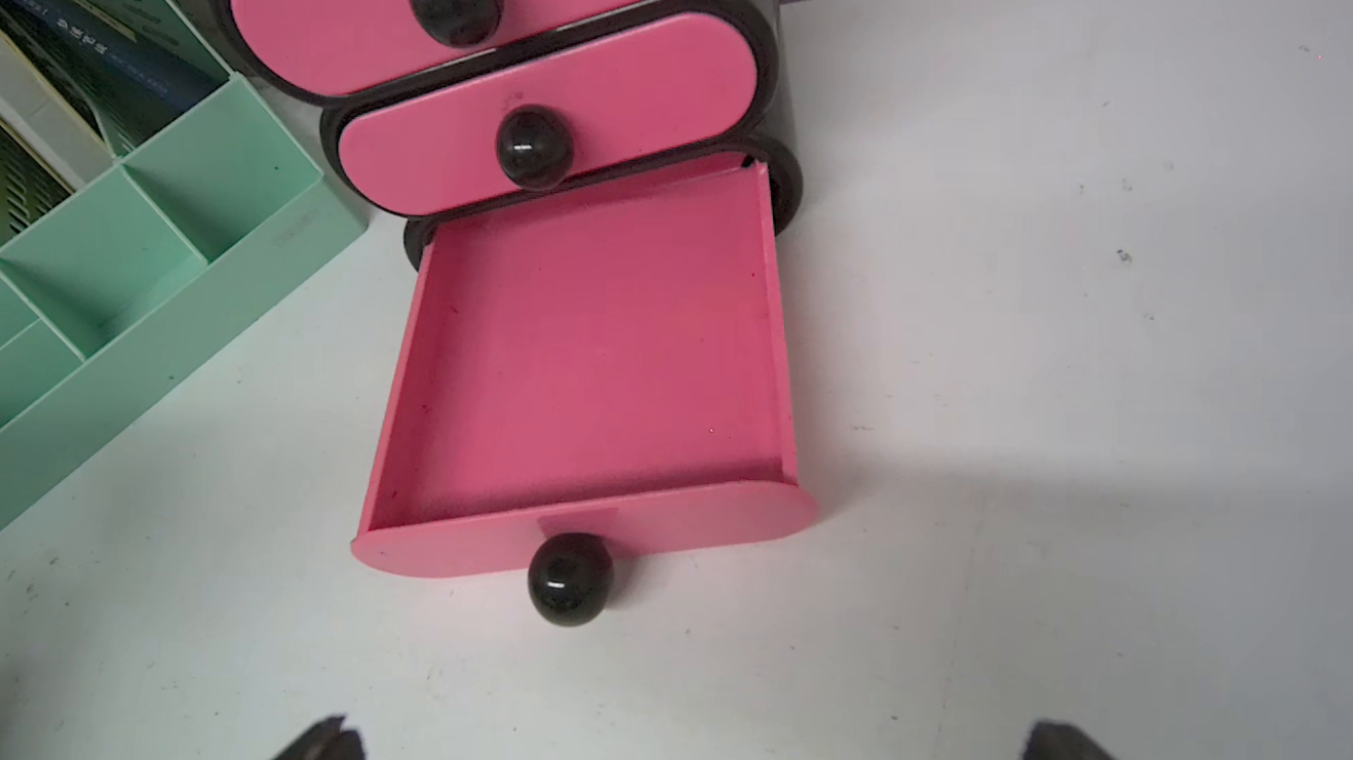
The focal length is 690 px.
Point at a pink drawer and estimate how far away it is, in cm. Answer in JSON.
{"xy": [661, 86], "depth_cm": 26.9}
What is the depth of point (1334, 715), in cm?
18.7
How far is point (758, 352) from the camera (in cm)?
29.3
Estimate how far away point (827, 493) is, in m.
0.262
